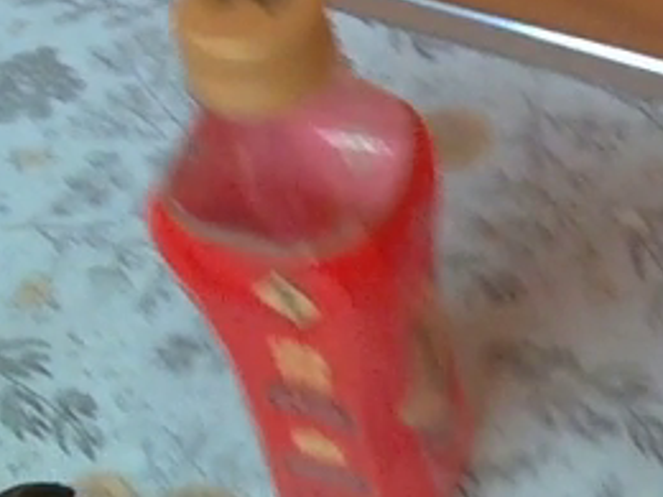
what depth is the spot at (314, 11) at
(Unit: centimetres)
19.2
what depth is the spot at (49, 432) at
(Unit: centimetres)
40.0
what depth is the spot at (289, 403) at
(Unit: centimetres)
28.1
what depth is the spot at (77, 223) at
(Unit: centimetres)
46.1
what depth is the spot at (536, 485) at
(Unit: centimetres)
35.3
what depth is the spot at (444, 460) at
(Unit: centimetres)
31.4
